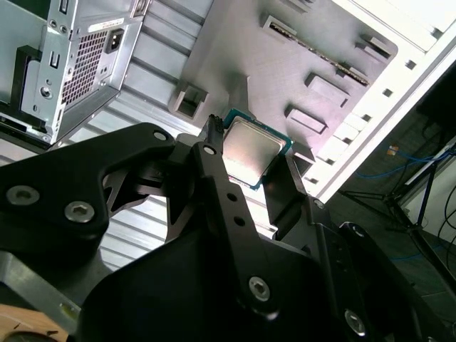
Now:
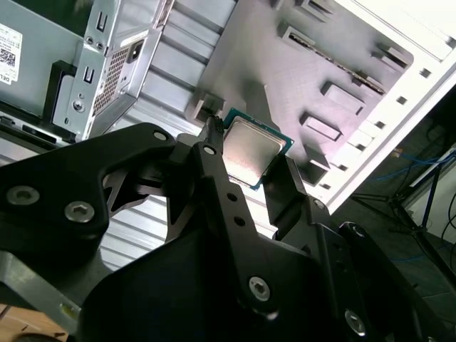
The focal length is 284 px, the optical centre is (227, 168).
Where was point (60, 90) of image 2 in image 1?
[27, 76]
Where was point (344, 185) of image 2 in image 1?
[331, 179]
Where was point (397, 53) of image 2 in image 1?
[381, 44]
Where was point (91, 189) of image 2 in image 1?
on the gripper
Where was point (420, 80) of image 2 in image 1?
[405, 72]
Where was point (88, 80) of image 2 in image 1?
[54, 66]
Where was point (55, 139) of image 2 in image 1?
[25, 127]
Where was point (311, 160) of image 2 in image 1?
[295, 153]
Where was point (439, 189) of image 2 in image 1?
[435, 188]
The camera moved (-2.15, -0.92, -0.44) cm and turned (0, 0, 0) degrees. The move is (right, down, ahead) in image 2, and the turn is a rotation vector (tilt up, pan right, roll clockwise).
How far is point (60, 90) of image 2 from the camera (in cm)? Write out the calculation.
Same point in image 1: (27, 76)
Lens distortion: small
Without the rotation = (27, 76) rotated by (0, 0, 0) degrees = (27, 76)
Parallax in x = 27 - 60 = -33 px
Pixels from centre = 27 - 227 = -200 px
Depth = (focal length × move right - pixels from centre × move ahead) / parallax = (284 × (-2.15) - (-200) × (-0.44)) / (-33) = (-610.6 - 88) / (-33) = -698.6 / (-33) = 21.2 cm
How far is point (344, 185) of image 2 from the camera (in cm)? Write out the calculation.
Same point in image 1: (331, 179)
Lens distortion: small
Without the rotation = (331, 179) rotated by (0, 0, 0) degrees = (331, 179)
Parallax in x = 331 - 344 = -13 px
Pixels from centre = 331 - 227 = 104 px
Depth = (focal length × move right - pixels from centre × move ahead) / parallax = (284 × (-2.15) - 104 × (-0.44)) / (-13) = (-610.6 - (-45.76)) / (-13) = -564.84 / (-13) = 43.4 cm
